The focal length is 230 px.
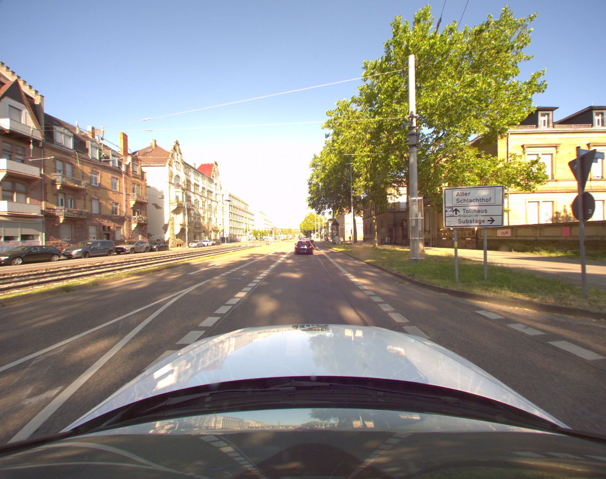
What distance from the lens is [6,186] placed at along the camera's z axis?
2025cm

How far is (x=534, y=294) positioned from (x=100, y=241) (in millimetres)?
33552

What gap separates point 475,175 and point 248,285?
1498cm

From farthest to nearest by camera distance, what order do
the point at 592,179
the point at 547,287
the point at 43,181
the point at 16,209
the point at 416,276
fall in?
the point at 43,181, the point at 16,209, the point at 592,179, the point at 416,276, the point at 547,287

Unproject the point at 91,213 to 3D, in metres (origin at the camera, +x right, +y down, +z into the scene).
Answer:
(-26.74, -2.97, 28.14)

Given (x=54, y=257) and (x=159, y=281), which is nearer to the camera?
(x=159, y=281)

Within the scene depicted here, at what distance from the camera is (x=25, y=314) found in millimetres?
4754

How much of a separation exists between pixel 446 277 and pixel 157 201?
49844 mm

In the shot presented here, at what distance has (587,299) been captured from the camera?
4.57 metres

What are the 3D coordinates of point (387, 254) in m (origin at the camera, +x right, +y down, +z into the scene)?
(6.09, 1.22, 17.22)

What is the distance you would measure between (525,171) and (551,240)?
14.0 feet

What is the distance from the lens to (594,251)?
36.5 ft

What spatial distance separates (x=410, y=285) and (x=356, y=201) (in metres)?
28.4

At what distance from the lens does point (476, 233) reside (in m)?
18.5

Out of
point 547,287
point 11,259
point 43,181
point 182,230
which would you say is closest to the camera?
point 547,287

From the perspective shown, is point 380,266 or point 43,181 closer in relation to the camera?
point 380,266

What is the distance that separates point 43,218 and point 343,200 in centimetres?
3536

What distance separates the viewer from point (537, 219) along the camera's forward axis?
18566mm

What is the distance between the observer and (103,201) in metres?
29.8

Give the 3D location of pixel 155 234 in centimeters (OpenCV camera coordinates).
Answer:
(-2919, -67, 4353)

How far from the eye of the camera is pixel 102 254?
2414cm

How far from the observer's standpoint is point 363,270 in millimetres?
11161

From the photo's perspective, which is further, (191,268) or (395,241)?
(395,241)
